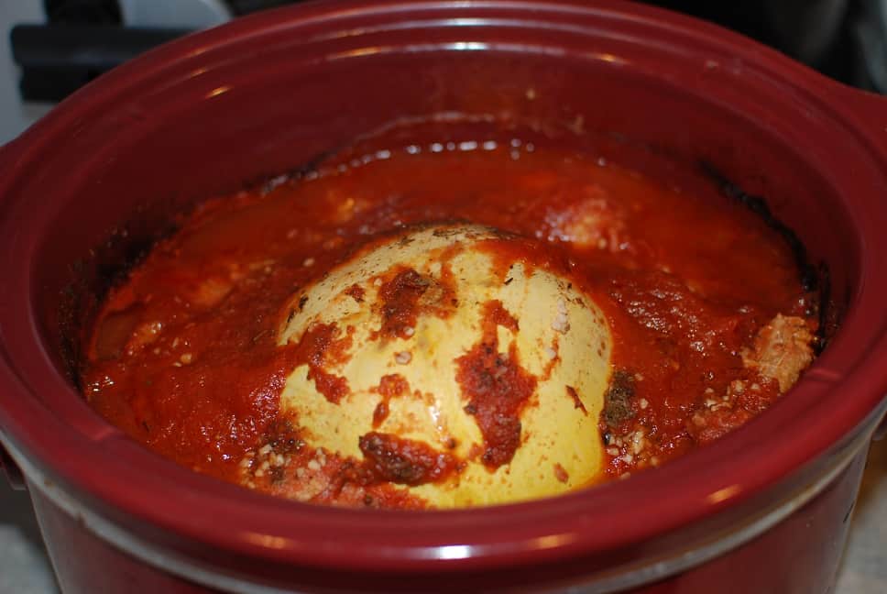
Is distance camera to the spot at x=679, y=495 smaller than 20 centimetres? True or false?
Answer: false
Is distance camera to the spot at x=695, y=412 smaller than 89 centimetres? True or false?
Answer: true
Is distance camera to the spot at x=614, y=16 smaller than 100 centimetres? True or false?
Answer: true
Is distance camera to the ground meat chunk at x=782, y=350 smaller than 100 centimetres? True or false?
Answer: true
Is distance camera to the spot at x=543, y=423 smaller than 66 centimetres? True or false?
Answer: true
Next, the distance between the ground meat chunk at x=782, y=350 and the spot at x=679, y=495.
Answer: 0.137 metres
